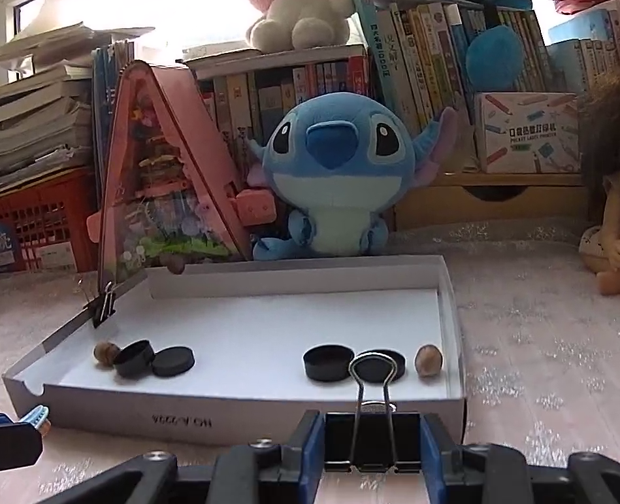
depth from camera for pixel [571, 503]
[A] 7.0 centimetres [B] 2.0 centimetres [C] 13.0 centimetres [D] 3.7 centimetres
A

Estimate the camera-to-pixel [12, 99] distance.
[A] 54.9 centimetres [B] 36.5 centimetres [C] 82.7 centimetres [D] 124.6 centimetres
A

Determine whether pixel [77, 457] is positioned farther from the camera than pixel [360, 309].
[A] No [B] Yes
A

